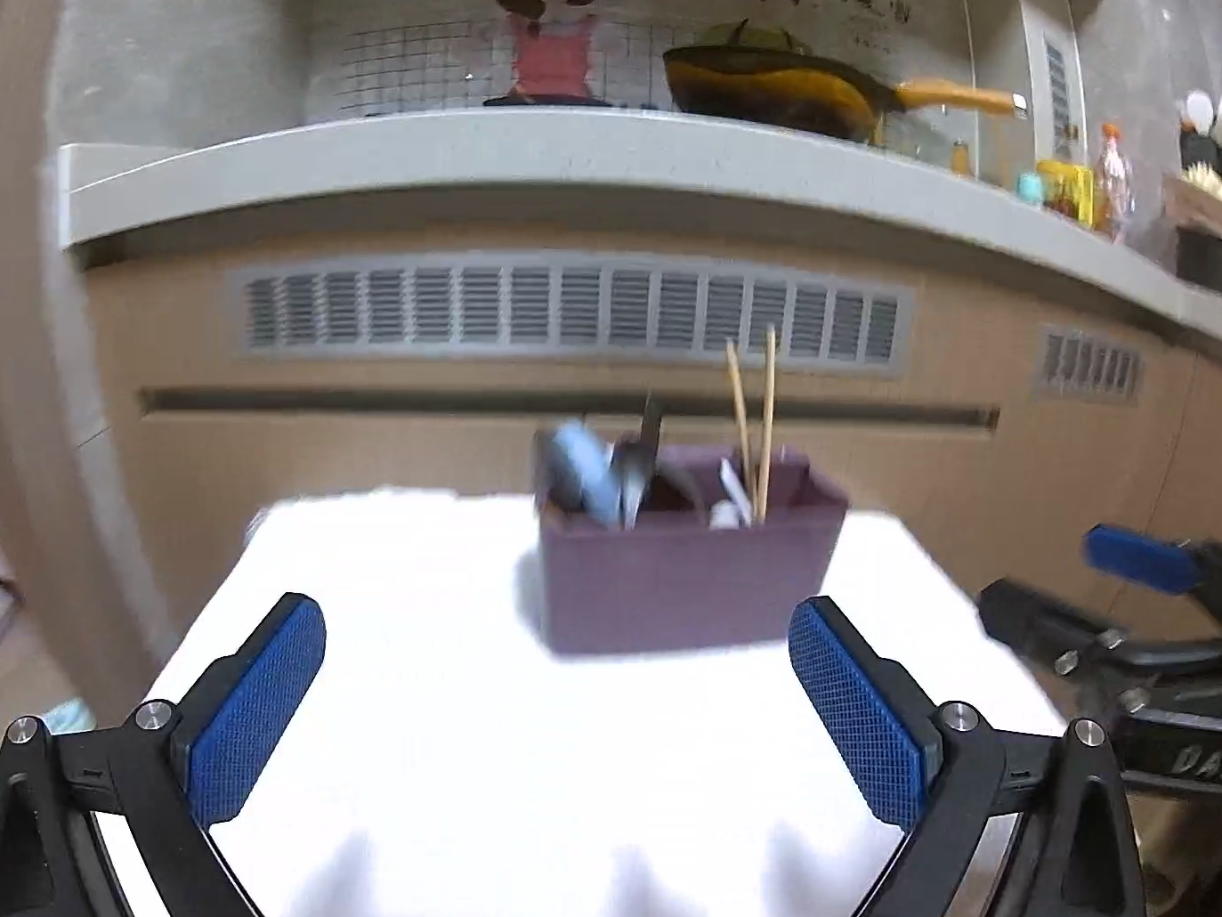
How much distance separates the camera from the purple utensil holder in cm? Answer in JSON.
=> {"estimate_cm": 30.1}
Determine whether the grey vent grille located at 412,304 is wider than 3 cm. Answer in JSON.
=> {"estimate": true}
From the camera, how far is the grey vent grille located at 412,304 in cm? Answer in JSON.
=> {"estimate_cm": 40.9}
